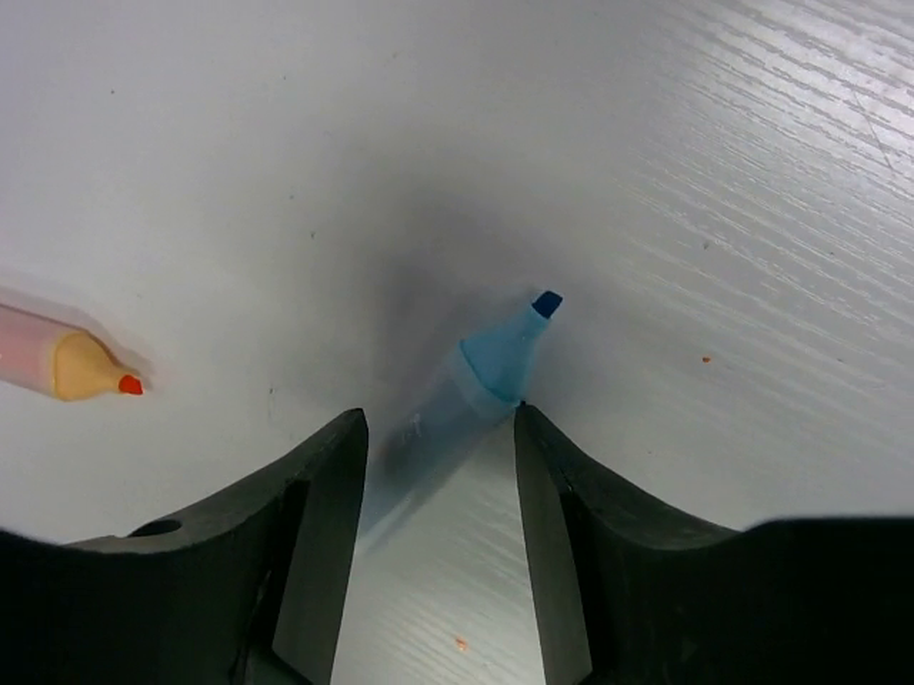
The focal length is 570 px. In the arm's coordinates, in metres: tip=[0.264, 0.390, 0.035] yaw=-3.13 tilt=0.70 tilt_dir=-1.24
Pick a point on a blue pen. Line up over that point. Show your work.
Blue pen: pixel (480, 391)
Where the gripper would land: (448, 410)
Error right in the image ~ 0.009 m
Error up in the image ~ 0.006 m
Image right, in the arm's axes = (cos(yaw), sin(yaw)) = (cos(-3.13), sin(-3.13)) = (-1.000, -0.012)
Image up, in the arm's axes = (-sin(yaw), cos(yaw)) = (0.012, -1.000)
Move = error right * image right + error up * image up = 0.009 * (-1.000, -0.012) + 0.006 * (0.012, -1.000) = (-0.009, -0.006) m
Goal = tip + move = (0.264, 0.390) + (-0.009, -0.006) = (0.255, 0.384) m
Distance to move = sqrt((-0.009)**2 + (-0.006)**2) = 0.011 m
Lined up before the move (within 0.02 m)? 0.011 < 0.02, so yes
